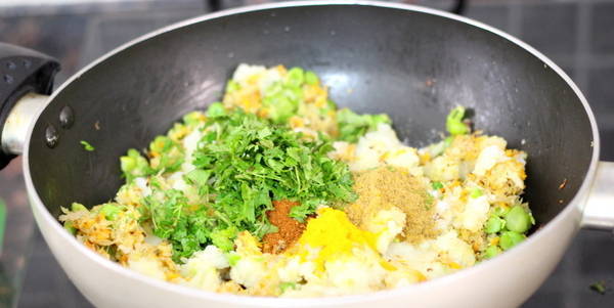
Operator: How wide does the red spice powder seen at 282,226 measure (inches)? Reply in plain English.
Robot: The breadth of the red spice powder seen at 282,226 is about 1 inch.
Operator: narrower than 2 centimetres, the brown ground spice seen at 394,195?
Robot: Nope
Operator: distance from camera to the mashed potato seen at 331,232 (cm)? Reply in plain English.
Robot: From the viewpoint of this photo, the mashed potato seen at 331,232 is 44 centimetres away.
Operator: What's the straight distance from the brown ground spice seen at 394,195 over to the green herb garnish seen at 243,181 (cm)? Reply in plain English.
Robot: The distance separating the brown ground spice seen at 394,195 and the green herb garnish seen at 243,181 is roughly 7 centimetres.
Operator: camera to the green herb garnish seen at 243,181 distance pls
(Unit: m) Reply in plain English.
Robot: The green herb garnish seen at 243,181 is at a depth of 0.47 metres.
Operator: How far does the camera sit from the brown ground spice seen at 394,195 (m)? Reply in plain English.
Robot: Looking through the camera, the brown ground spice seen at 394,195 is about 0.48 metres away.
